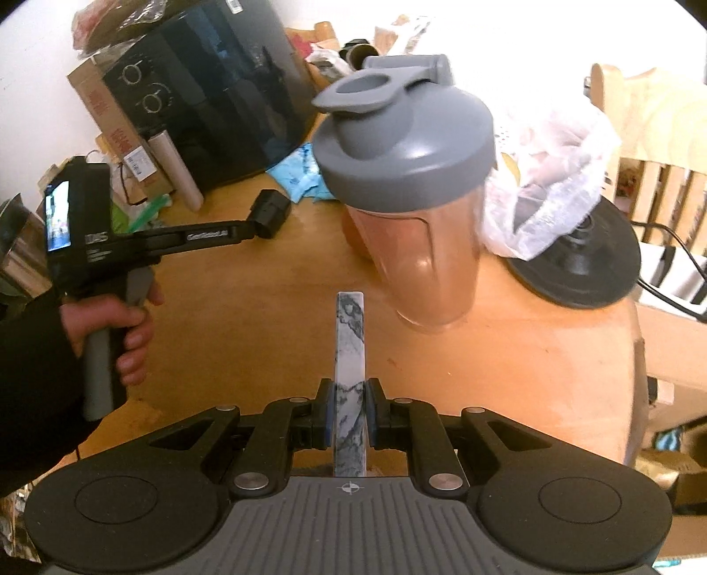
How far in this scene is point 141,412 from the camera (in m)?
0.318

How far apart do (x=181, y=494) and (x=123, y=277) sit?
23.7cm

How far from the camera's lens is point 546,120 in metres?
0.256

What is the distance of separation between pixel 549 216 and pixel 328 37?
1.881ft

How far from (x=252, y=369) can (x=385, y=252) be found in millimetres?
185

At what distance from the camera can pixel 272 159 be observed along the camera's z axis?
1.468 feet

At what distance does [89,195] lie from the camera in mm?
179

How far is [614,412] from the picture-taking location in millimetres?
188

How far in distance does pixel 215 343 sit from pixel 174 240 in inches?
5.54

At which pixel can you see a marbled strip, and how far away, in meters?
(350, 345), 0.127 meters

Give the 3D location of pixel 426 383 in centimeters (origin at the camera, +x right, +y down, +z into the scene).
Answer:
(6.0, 5.9, 25.0)

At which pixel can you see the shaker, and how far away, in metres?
(406,177), 0.122 metres

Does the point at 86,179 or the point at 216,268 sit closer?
the point at 86,179

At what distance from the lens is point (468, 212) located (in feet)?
0.498

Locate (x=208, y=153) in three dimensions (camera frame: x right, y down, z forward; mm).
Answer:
(-207, -227, 417)

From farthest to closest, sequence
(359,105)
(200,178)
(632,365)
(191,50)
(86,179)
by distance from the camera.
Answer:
(200,178) → (191,50) → (632,365) → (86,179) → (359,105)

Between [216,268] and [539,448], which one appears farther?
[216,268]

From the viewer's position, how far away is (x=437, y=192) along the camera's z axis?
0.129 meters

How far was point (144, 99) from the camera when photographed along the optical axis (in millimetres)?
309
